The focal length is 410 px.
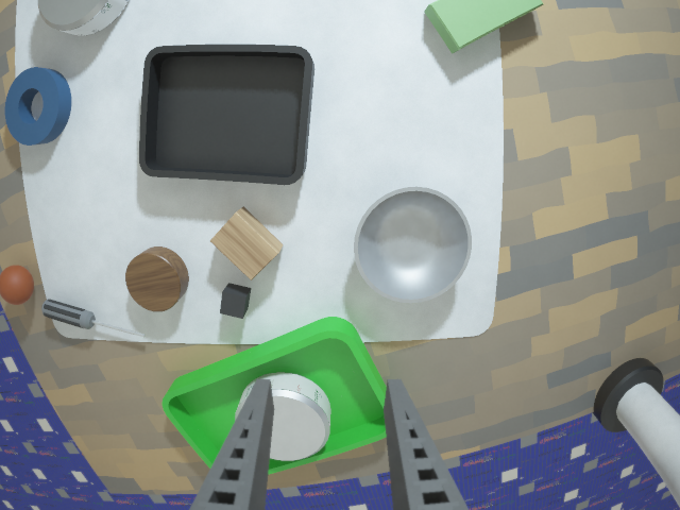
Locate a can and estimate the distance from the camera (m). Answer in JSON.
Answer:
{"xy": [295, 415], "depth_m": 0.330}

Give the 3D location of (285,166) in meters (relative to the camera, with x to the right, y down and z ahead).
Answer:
(-0.041, -0.067, 0.305)

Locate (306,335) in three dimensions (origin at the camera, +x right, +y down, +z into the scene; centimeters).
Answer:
(-2.7, 6.4, 32.6)

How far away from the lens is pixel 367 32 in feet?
0.910

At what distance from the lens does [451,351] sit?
0.354m

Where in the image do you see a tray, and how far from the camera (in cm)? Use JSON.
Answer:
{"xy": [226, 113], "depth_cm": 29.3}

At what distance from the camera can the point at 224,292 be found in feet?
1.039

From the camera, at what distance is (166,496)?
158.3 centimetres

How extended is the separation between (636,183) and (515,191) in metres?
0.131

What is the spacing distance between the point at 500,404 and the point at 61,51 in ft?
1.747

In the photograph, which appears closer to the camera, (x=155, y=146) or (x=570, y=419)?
(x=155, y=146)

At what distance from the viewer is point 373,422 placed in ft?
1.215

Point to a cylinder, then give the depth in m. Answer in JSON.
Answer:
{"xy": [156, 278], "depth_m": 0.312}

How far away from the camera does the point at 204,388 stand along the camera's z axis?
1.194 feet

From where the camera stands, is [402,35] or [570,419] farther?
[570,419]

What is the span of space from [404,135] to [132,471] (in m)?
0.478

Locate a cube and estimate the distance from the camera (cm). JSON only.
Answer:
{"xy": [235, 301], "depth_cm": 31.9}

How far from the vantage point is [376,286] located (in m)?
0.306

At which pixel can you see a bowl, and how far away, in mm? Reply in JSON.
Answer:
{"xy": [412, 244], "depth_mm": 321}

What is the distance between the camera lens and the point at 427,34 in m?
0.277

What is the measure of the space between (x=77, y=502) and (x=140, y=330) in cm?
222.3

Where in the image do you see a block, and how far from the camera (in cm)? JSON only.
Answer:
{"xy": [247, 242], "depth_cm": 30.0}
